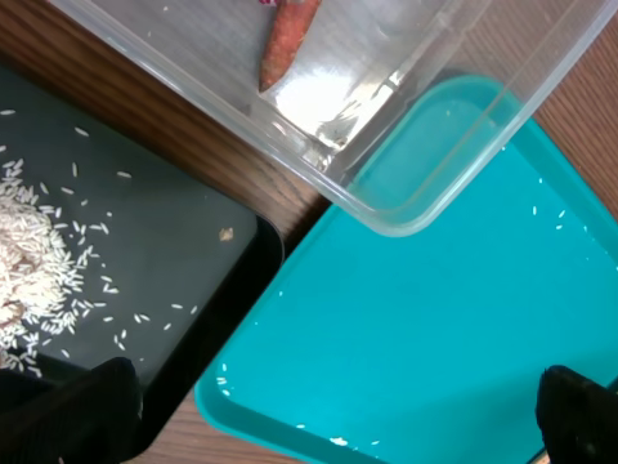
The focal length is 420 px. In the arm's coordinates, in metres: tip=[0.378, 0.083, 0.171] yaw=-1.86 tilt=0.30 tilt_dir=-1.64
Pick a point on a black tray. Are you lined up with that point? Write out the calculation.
Black tray: at (174, 264)
Going straight down, the gripper lands at: (254, 180)
Error right in the image ≈ -0.051 m
Error up in the image ≈ -0.049 m
Image right, in the arm's axes = (cos(yaw), sin(yaw)) = (cos(-1.86), sin(-1.86)) = (-0.285, -0.958)
Image up, in the arm's axes = (-sin(yaw), cos(yaw)) = (0.958, -0.285)
Move = error right · image right + error up · image up = -0.051 · (-0.285, -0.958) + (-0.049) · (0.958, -0.285) = (-0.032, 0.063) m
New position = tip + move = (0.378, 0.083) + (-0.032, 0.063) = (0.346, 0.146) m
Distance to move = √((-0.032)² + 0.063²) = 0.071 m
Lined up (within 0.02 m)? 0.071 ≥ 0.02, so no
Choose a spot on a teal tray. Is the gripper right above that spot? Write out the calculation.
Teal tray: at (399, 337)
Going straight down, the gripper lands at: (254, 180)
Error right in the image ≈ 0.105 m
Error up in the image ≈ -0.133 m
Image right, in the arm's axes = (cos(yaw), sin(yaw)) = (cos(-1.86), sin(-1.86)) = (-0.285, -0.958)
Image up, in the arm's axes = (-sin(yaw), cos(yaw)) = (0.958, -0.285)
Move = error right · image right + error up · image up = 0.105 · (-0.285, -0.958) + (-0.133) · (0.958, -0.285) = (-0.157, -0.063) m
New position = tip + move = (0.378, 0.083) + (-0.157, -0.063) = (0.221, 0.020) m
Distance to move = √((-0.157)² + (-0.063)²) = 0.169 m
Lined up (within 0.02 m)? 0.169 ≥ 0.02, so no
